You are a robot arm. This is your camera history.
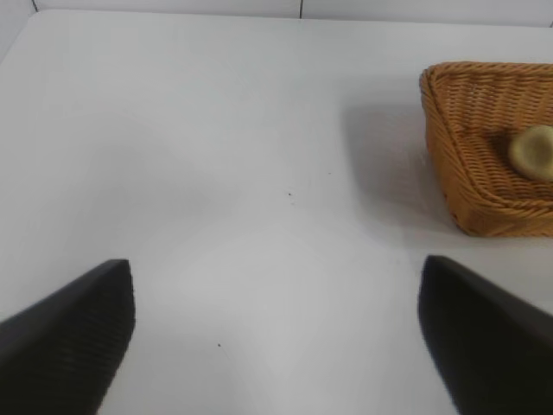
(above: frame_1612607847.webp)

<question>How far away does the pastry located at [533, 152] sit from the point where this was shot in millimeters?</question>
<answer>461 millimeters</answer>
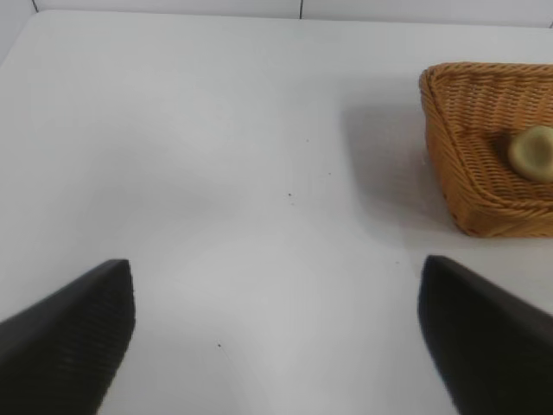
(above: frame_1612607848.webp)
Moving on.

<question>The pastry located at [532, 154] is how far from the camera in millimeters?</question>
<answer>462 millimeters</answer>
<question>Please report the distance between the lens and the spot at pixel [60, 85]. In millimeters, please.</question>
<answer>546 millimeters</answer>
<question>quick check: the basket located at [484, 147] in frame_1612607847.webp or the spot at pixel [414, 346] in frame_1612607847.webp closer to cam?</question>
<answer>The spot at pixel [414, 346] in frame_1612607847.webp</answer>
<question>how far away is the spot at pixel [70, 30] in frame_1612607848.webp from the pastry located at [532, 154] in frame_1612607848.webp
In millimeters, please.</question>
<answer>597 millimeters</answer>
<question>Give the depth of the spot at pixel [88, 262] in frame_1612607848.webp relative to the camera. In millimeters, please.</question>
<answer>398 millimeters</answer>
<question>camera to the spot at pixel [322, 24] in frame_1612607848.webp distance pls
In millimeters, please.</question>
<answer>664 millimeters</answer>
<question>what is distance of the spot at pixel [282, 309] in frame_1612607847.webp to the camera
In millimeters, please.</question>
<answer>380 millimeters</answer>
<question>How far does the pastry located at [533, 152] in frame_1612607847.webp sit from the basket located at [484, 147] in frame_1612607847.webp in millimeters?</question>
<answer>49 millimeters</answer>
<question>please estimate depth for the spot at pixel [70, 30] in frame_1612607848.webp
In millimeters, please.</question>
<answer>617 millimeters</answer>
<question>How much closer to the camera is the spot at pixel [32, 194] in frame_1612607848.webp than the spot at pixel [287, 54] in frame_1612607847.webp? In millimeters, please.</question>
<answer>169 millimeters</answer>
